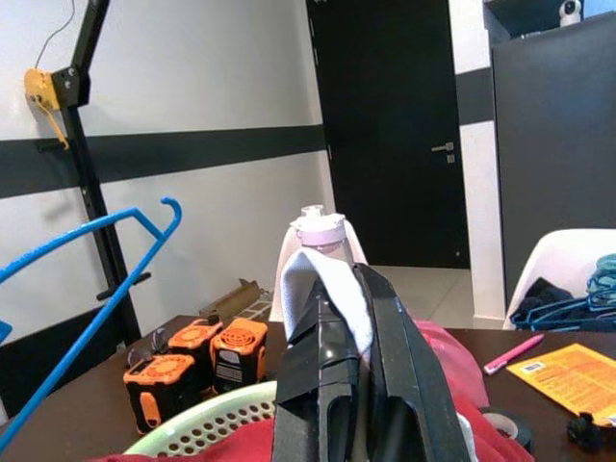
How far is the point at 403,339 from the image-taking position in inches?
2.89

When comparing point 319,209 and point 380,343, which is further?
point 319,209

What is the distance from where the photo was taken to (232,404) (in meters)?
0.366

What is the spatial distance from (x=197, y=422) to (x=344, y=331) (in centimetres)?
33.4

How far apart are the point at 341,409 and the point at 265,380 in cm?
50.3

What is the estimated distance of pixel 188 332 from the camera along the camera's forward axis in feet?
1.866

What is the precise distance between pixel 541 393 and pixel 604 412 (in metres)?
0.059

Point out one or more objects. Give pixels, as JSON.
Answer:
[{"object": "bottle", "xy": [317, 231]}]

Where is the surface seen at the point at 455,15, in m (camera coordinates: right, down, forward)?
(0.605, -0.842, 1.569)

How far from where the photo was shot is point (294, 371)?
7.3 centimetres

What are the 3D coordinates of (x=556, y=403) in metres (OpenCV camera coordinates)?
(0.267, 0.193, 0.412)

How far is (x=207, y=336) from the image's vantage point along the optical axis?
1.824ft

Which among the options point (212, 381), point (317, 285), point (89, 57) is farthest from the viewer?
point (89, 57)

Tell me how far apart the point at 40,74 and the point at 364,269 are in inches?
65.21

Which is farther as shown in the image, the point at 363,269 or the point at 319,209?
the point at 319,209

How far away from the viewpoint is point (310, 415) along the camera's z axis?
2.55 inches

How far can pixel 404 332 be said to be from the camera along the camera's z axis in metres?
0.075

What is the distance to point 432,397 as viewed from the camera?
0.065 meters
